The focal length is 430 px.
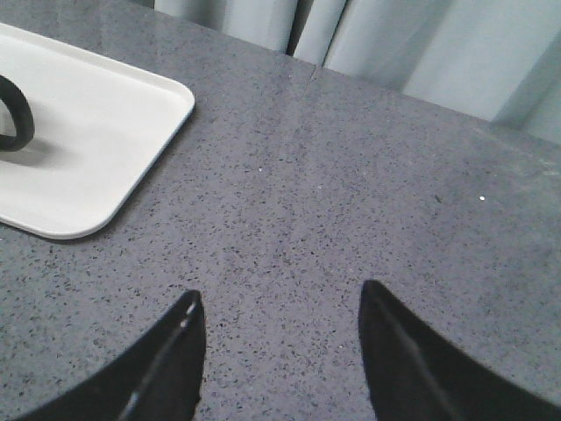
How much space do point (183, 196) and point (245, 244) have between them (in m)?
0.069

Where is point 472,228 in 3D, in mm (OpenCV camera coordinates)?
(184, 27, 411)

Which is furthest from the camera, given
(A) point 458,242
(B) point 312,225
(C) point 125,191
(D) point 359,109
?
(D) point 359,109

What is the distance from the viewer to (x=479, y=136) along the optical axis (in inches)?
20.98

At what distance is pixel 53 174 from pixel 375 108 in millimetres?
360

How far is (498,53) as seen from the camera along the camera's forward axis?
522mm

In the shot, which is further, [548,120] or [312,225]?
[548,120]

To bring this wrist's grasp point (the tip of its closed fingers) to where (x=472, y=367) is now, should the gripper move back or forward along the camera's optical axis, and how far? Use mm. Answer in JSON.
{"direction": "back", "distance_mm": 43}

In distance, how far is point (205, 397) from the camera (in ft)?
0.839

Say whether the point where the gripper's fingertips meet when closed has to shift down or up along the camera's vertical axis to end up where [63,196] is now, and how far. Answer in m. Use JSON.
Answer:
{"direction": "up", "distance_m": 0.035}

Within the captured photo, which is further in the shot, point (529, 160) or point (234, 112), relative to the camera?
point (529, 160)

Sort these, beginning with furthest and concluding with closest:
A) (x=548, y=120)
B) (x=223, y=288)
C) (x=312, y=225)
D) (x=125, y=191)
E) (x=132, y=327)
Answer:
1. (x=548, y=120)
2. (x=312, y=225)
3. (x=125, y=191)
4. (x=223, y=288)
5. (x=132, y=327)

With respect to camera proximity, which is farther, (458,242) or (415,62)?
(415,62)

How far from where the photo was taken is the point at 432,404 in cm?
6.5

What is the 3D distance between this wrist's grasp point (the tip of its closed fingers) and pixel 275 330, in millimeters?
187

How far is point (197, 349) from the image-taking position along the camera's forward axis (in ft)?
0.329

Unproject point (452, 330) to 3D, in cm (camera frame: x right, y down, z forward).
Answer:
(13.1, 9.7, 32.6)

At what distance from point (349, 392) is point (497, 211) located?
0.262 metres

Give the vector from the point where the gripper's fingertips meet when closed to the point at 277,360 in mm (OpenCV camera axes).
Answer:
(-3, 72, 164)

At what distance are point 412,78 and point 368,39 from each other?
95 mm

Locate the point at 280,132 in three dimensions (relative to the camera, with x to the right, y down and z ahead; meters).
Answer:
(0.002, -0.071, 0.452)

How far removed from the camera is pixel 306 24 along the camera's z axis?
21.62 inches

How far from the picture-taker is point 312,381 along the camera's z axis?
0.905 ft

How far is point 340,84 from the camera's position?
1.799 feet

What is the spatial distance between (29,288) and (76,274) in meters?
0.028

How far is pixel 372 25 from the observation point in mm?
529

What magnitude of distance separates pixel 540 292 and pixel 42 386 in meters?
0.379
